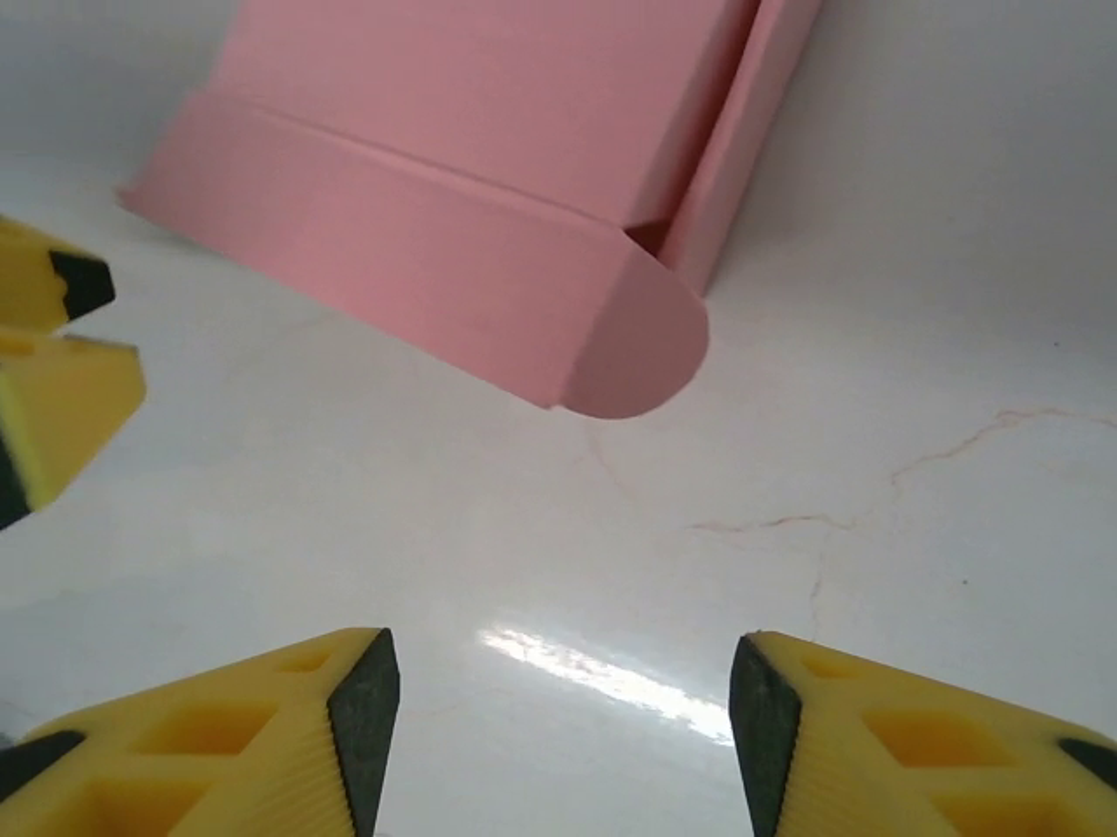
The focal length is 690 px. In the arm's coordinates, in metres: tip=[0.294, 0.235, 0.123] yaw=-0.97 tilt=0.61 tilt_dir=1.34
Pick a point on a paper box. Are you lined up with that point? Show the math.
Paper box: pixel (472, 194)
Where the gripper would land if it went straight down: (730, 528)
Gap right in the image ≈ -0.045 m
Gap up in the image ≈ 0.082 m
Image right, in the arm's axes = (cos(yaw), sin(yaw)) = (cos(-0.97), sin(-0.97)) = (0.565, -0.825)
Image up, in the arm's axes = (-sin(yaw), cos(yaw)) = (0.825, 0.565)
Move = gap right * image right + gap up * image up = -0.045 * (0.565, -0.825) + 0.082 * (0.825, 0.565) = (0.042, 0.083) m
Target = tip + move = (0.294, 0.235) + (0.042, 0.083) = (0.336, 0.318) m
Distance to move = sqrt(0.042^2 + 0.083^2) = 0.093 m
Lined up (within 0.02 m)? 0.093 >= 0.02, so no
